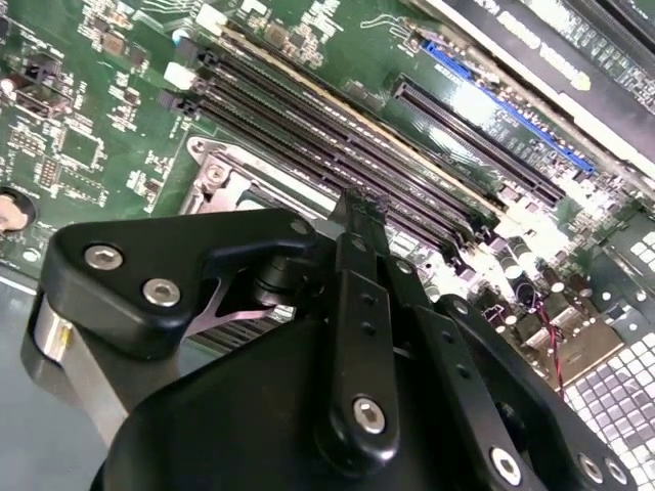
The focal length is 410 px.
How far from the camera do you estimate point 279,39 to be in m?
0.155

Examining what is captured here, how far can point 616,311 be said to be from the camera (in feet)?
0.623

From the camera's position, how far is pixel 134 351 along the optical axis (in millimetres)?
70

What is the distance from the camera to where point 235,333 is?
0.773ft

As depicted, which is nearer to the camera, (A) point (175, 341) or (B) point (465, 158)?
(A) point (175, 341)

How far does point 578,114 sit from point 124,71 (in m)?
0.162

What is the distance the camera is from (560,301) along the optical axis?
0.209 metres

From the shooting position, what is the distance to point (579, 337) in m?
0.208

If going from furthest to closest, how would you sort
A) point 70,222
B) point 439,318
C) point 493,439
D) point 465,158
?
point 70,222 > point 465,158 > point 439,318 > point 493,439

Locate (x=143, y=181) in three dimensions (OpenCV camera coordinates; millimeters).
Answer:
(-85, -29, 188)

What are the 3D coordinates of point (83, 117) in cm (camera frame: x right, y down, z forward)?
(-10.4, -5.4, 17.3)

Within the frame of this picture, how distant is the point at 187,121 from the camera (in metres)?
0.173

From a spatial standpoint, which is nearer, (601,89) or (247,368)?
(247,368)

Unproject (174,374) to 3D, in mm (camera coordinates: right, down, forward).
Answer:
(-27, 23, 71)

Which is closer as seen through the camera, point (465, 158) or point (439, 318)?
point (439, 318)

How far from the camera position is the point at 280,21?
0.152m

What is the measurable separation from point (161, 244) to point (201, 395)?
3.4 cm

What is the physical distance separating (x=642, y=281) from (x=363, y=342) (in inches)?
6.53

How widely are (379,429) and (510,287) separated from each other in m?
0.179

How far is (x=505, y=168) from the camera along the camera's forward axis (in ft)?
0.557

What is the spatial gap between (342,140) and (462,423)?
12.8 cm

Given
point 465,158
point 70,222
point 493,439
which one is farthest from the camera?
point 70,222
